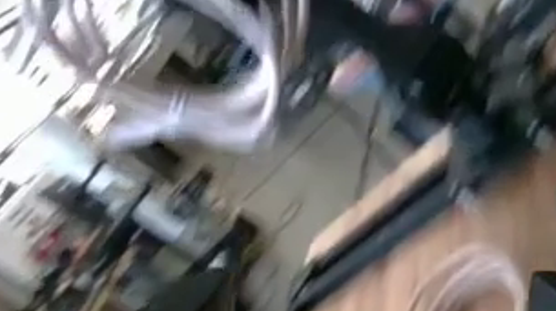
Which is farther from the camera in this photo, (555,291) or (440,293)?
(440,293)

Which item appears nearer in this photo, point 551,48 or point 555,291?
point 555,291

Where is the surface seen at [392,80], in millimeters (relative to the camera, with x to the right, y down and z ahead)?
(113, -73, 574)

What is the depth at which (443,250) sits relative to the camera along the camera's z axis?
61.7 centimetres

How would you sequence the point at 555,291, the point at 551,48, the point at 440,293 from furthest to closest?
the point at 551,48
the point at 440,293
the point at 555,291

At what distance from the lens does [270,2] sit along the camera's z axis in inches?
12.33

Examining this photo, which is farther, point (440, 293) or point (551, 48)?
point (551, 48)

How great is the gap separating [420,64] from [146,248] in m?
3.868

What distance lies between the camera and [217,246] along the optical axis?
4498 mm

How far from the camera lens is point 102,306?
364.9 cm

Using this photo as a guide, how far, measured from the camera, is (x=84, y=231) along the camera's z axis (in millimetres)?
4172

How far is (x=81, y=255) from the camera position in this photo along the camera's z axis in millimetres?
3988

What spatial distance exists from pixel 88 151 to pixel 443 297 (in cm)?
447.5

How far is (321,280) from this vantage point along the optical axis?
796 mm

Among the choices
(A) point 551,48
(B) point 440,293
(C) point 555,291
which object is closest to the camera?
(C) point 555,291

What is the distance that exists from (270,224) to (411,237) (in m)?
3.799

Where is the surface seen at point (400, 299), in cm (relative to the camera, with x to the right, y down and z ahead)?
(13.3, 15.7, 62.4)

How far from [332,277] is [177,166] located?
457.3cm

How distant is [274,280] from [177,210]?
120.7cm

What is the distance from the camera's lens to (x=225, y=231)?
462.1 cm

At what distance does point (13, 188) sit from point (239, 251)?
1.695 metres

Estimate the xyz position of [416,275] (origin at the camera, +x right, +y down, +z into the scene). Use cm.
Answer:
(15.3, 13.2, 63.2)

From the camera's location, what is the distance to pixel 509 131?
59.7cm
